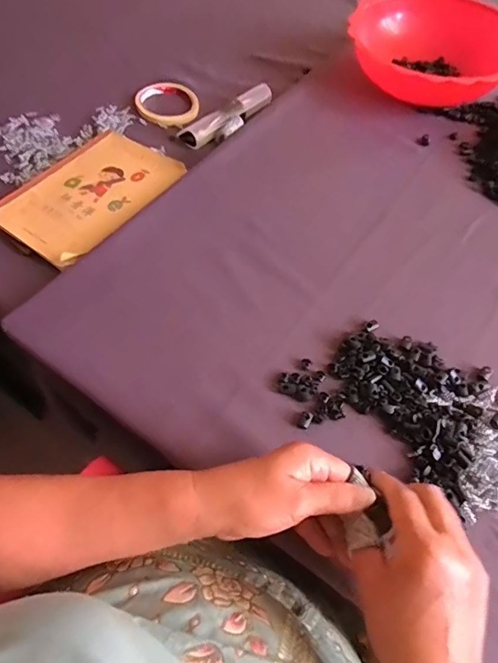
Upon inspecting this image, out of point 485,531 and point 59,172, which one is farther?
point 59,172

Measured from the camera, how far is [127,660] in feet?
0.65

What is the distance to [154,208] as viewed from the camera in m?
0.54

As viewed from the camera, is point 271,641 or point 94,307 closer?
point 271,641

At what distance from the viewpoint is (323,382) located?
1.375 feet

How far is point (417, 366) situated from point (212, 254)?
0.837ft

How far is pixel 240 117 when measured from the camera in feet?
2.11

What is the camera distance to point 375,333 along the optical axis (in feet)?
1.50

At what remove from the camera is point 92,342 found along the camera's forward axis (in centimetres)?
44.2

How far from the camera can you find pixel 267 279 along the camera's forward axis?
50.7cm

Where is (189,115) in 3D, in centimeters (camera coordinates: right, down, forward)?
(-8.8, -32.0, 67.6)

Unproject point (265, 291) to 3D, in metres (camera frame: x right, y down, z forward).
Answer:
(0.019, -0.044, 0.496)

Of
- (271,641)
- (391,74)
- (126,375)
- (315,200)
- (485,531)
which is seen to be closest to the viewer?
(271,641)

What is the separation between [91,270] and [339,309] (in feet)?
0.88

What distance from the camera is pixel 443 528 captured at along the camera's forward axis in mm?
277

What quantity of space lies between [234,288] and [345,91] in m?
0.44

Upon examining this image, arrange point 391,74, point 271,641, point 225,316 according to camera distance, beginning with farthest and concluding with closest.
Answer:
point 391,74 → point 225,316 → point 271,641

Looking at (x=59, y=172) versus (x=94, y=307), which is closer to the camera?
(x=94, y=307)

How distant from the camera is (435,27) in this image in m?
0.71

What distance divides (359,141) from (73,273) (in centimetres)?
43.8

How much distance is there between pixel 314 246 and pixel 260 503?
337mm

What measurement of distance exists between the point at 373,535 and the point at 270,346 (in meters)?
0.21

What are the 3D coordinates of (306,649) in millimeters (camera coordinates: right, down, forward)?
(40, 219, 295)
